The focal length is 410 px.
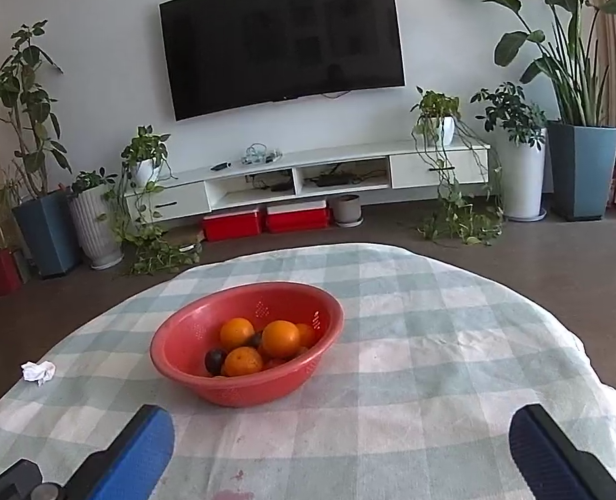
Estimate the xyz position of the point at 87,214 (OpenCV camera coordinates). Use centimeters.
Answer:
(-134.7, -24.6, 223.1)

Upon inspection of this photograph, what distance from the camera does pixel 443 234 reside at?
2.00 metres

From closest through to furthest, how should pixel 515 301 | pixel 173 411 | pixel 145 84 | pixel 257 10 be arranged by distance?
pixel 173 411 < pixel 515 301 < pixel 257 10 < pixel 145 84

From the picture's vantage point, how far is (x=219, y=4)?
2.07m

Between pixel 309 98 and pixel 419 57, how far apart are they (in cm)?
68.6

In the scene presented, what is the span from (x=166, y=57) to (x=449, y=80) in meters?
1.68

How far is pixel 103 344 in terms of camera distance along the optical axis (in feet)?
1.67

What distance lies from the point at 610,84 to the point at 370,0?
5.070 feet

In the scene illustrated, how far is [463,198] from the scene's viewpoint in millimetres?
2032

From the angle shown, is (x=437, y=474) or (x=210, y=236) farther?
(x=210, y=236)

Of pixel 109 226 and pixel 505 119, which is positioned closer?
pixel 505 119

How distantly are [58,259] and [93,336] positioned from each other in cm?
227.5

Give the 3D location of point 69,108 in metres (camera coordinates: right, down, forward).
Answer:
(-1.662, -1.012, 2.373)

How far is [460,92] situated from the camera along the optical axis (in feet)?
7.01

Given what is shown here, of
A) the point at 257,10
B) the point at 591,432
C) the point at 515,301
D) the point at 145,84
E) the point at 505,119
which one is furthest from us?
the point at 145,84

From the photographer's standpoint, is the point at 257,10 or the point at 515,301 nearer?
the point at 515,301

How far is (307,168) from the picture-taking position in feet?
7.62

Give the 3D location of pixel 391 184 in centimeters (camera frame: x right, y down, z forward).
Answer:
(42.6, -34.7, 207.8)

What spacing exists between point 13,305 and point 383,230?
237.4 centimetres

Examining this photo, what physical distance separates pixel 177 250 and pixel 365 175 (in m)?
1.15

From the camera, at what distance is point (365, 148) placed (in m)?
2.24

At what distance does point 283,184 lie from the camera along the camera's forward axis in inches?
95.08

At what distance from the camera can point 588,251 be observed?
1.58 metres
